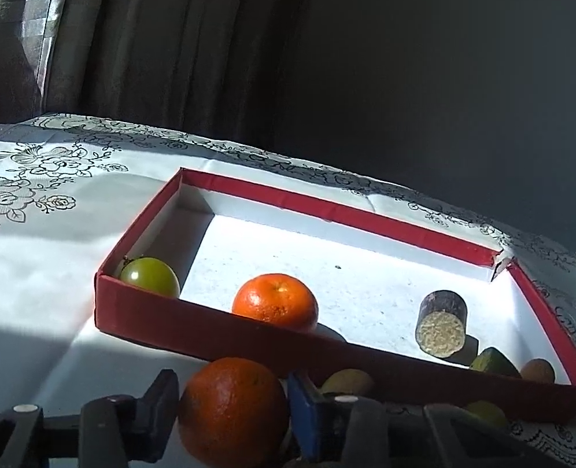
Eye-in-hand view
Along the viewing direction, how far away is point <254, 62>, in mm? around 1130 mm
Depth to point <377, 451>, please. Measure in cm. around 7.5 cm
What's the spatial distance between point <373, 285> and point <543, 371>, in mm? around 143 mm
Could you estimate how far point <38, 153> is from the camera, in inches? around 16.2 in
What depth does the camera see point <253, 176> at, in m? around 0.482 m
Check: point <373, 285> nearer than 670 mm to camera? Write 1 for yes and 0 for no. 1
